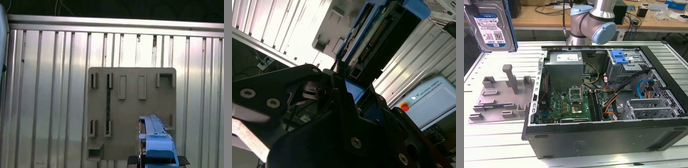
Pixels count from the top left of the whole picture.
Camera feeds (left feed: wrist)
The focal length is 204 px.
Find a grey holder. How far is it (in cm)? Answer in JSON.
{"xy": [130, 110], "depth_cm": 47.3}
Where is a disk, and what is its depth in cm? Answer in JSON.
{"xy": [156, 154], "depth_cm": 12.6}
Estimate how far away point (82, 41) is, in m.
0.491
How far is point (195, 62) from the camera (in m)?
0.489
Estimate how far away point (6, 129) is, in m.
0.484
